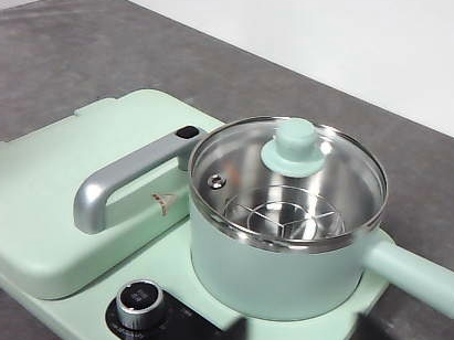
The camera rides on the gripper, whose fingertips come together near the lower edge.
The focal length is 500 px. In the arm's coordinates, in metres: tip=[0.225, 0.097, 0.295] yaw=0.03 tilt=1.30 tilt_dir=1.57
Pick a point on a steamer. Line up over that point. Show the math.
Steamer: pixel (271, 268)
Spot straight below the gripper: below the picture
Gap right in the picture ≈ -0.007 m
Gap up in the picture ≈ 0.174 m
Picture right, in the arm's axes = (cos(yaw), sin(yaw)) = (cos(0.03), sin(0.03)) = (1.000, 0.030)
Picture up, in the arm's axes = (-sin(yaw), cos(yaw)) = (-0.030, 1.000)
Move = gap right * picture right + gap up * picture up = -0.007 * (1.000, 0.030) + 0.174 * (-0.030, 1.000) = (-0.012, 0.174) m
Target = tip + move = (0.225, 0.097) + (-0.012, 0.174) = (0.213, 0.271) m
Length of the move = sqrt((-0.012)^2 + 0.174^2) = 0.174 m
Lined up already (within 0.02 m)? 0.174 >= 0.02, so no
